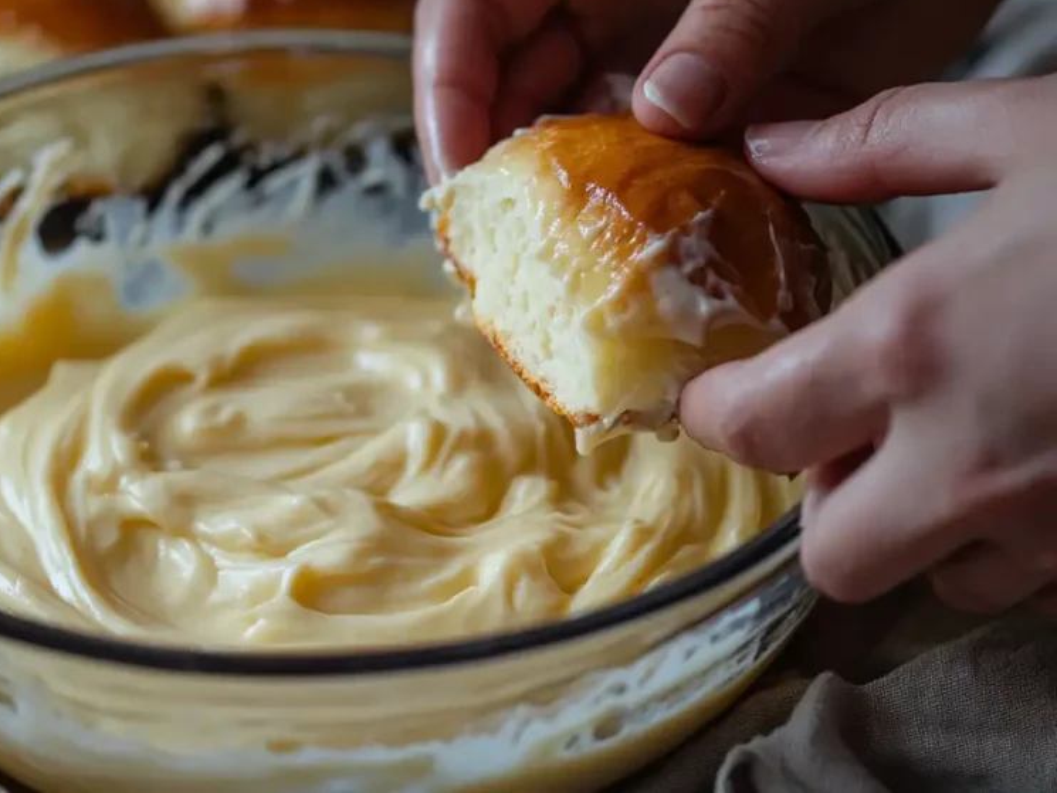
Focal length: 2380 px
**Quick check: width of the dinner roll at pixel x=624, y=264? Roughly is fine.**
About 6 cm.

